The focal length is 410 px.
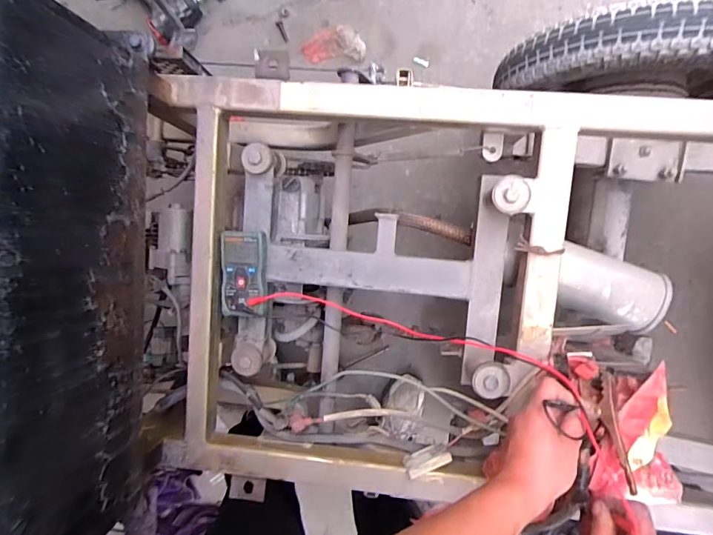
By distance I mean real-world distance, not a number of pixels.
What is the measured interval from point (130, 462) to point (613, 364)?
0.561m

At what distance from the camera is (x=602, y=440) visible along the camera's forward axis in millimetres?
470

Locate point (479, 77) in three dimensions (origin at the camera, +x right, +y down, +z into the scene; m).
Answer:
(0.276, -0.426, 0.927)

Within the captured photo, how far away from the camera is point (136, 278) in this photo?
1.384ft

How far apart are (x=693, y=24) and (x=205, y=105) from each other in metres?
0.601

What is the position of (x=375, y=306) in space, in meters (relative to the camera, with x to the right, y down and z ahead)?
(0.045, 0.092, 0.979)

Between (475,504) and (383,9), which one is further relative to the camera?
(383,9)

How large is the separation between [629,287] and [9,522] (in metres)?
0.688

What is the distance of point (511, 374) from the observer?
516 mm

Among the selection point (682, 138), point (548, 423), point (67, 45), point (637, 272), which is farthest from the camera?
point (637, 272)

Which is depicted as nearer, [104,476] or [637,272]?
[104,476]

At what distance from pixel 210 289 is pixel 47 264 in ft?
0.859

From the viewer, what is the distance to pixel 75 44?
12.92 inches

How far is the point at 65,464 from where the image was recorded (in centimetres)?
33.9

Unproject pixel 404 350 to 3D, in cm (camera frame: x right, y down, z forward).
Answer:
(11.8, 20.5, 102.6)

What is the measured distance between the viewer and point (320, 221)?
753 mm

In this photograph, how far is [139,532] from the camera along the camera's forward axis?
0.470m

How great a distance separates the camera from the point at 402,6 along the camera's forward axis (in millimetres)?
904

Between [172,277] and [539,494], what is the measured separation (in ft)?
1.736

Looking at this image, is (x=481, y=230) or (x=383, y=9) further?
(x=383, y=9)

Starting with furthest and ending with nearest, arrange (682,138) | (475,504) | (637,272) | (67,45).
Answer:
(637,272), (682,138), (475,504), (67,45)

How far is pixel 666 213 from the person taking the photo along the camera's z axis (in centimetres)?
91.4

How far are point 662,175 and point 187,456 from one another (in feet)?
2.646
